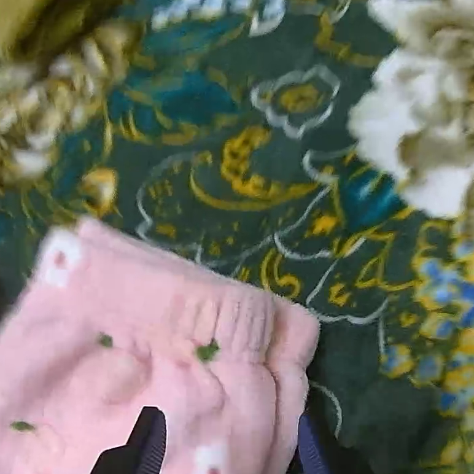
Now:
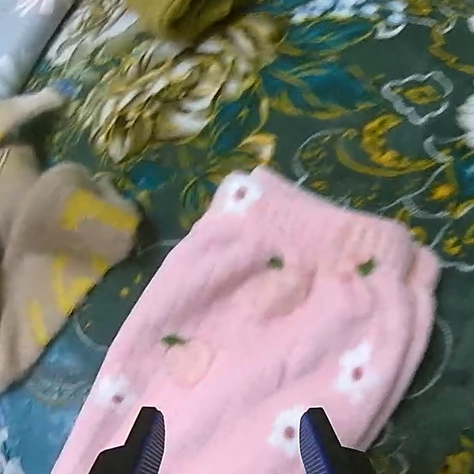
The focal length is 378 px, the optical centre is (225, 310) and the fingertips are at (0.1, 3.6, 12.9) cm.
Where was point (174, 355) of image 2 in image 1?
[27, 441]
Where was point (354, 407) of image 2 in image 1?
out of view
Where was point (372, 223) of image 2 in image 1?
[210, 294]
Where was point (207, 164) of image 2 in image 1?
[46, 212]
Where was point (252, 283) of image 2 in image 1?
[86, 366]
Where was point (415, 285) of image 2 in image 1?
[281, 362]
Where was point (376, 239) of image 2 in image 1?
[216, 314]
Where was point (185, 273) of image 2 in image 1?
[14, 357]
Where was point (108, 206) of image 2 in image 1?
out of view
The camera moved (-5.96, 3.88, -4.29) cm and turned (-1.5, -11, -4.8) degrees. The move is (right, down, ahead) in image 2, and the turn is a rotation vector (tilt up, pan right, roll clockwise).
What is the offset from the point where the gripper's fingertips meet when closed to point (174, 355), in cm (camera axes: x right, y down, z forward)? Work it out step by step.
In image 1: (27, 441)
Lens distortion: too large to triangulate
Depth ~ 29.3 cm
Right of the camera = (x - centre x) * depth / focal length = (174 - 225) * 29.3 / 378 = -4.0 cm
Down from the camera = (y - centre y) * depth / focal length = (355 - 310) * 29.3 / 378 = 3.5 cm
Offset = (right, down, depth) - fingertips = (-4.0, 3.5, 29.3) - (0.1, 3.6, 12.9) = (-4.1, -0.1, 16.4) cm
Between the fingers? no
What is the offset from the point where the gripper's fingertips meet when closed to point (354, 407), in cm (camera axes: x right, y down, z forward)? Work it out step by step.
In image 1: out of view, so can't triangulate
Depth ~ 22.6 cm
Right of the camera ~ 8.3 cm
Down from the camera ~ 6.2 cm
Offset = (right, down, depth) - fingertips = (8.3, 6.2, 22.6) - (0.1, 3.6, 12.9) = (8.2, 2.6, 9.7) cm
Between the fingers? no
